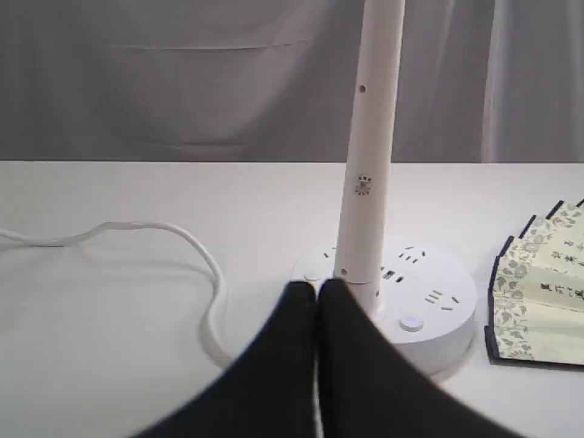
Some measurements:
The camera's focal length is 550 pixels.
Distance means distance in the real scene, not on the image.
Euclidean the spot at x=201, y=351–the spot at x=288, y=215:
21.5 cm
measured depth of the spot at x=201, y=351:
41.0 cm
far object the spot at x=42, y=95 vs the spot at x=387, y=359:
the spot at x=42, y=95
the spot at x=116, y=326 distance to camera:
43.6 cm
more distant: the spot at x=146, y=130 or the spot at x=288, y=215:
the spot at x=146, y=130
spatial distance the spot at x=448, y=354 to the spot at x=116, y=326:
25.0 cm
